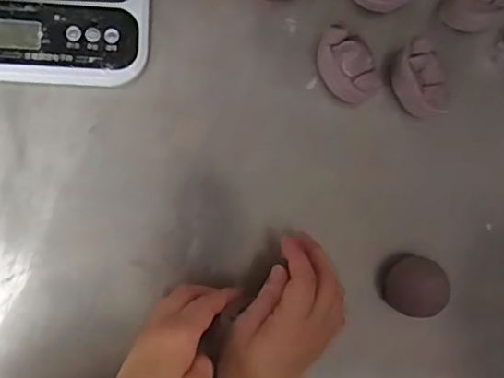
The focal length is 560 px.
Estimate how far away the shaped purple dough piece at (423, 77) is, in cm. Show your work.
Edge pixels: (419, 36), (419, 118)
Physical size ≈ 6.9 cm
Size in the image = 118 - 36 = 82 px
Depth = focal length × physical size / size in the image = 560 × 6.9 / 82 = 47.1 cm
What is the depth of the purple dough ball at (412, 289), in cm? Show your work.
Edge pixels: (382, 287), (450, 287)
Physical size ≈ 5.8 cm
Size in the image = 450 - 382 = 68 px
Depth = focal length × physical size / size in the image = 560 × 5.8 / 68 = 47.8 cm
